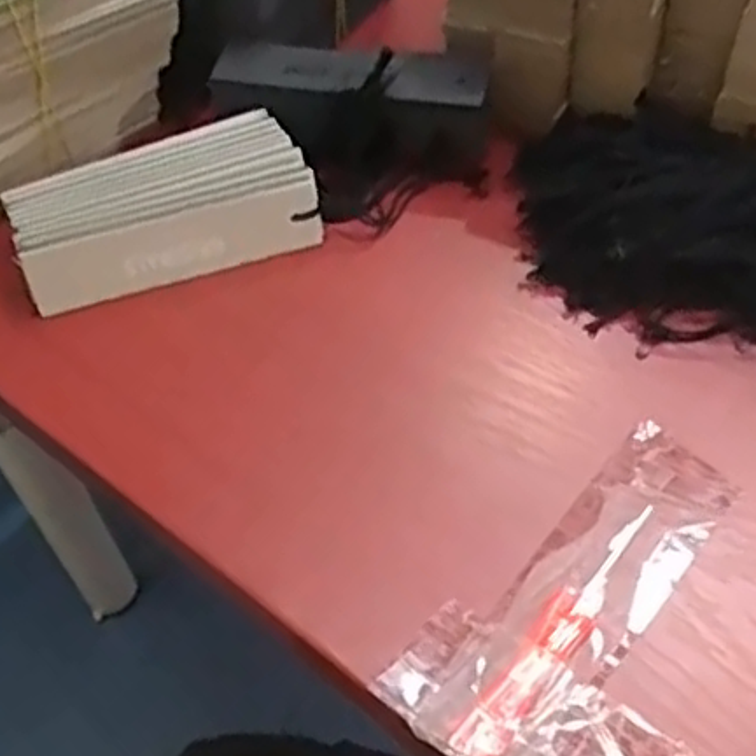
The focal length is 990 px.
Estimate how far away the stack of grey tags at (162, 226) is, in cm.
43.7
